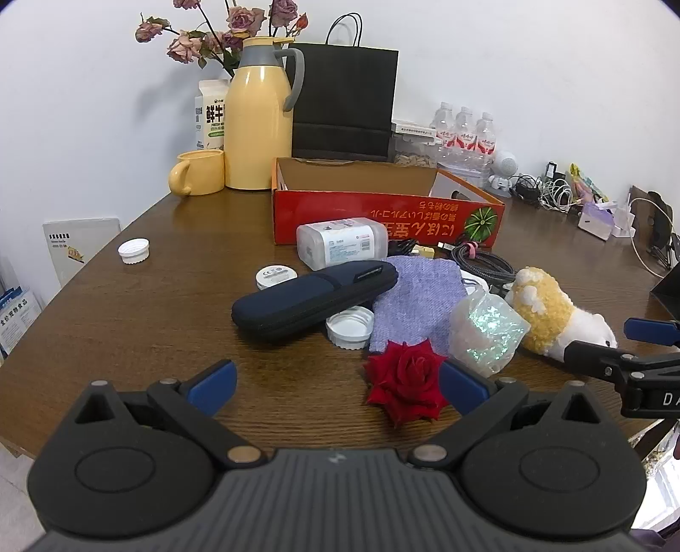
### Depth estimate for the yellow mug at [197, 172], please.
0.532 m.

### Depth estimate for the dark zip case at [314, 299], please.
0.228 m.

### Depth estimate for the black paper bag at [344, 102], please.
0.639 m.

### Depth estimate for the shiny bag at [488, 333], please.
0.195 m.

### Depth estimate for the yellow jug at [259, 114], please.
0.514 m.

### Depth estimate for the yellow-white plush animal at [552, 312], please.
0.224 m.

